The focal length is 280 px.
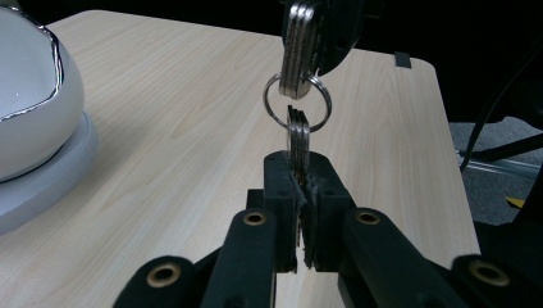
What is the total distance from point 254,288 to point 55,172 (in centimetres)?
21.2

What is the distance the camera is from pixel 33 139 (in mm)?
171

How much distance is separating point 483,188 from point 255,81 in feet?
3.179

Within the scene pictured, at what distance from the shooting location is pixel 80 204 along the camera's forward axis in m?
0.197

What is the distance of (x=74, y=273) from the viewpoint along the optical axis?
0.533 feet

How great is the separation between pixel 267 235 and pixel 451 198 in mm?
216

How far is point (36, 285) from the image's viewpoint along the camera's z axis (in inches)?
6.18

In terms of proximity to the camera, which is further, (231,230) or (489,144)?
(489,144)

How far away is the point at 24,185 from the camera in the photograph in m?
0.188

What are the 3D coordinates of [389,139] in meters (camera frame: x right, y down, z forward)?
(0.118, -0.014, 0.273)

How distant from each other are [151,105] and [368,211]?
270mm

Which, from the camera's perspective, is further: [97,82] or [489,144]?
[489,144]

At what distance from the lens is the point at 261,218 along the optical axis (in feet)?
0.237

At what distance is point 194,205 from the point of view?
0.202 m

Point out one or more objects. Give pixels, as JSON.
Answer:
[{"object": "key ring", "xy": [297, 102]}]

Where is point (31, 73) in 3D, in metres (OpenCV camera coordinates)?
(-0.180, -0.060, 0.208)

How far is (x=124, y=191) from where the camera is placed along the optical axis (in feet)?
0.681

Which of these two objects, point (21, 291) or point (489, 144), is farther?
point (489, 144)
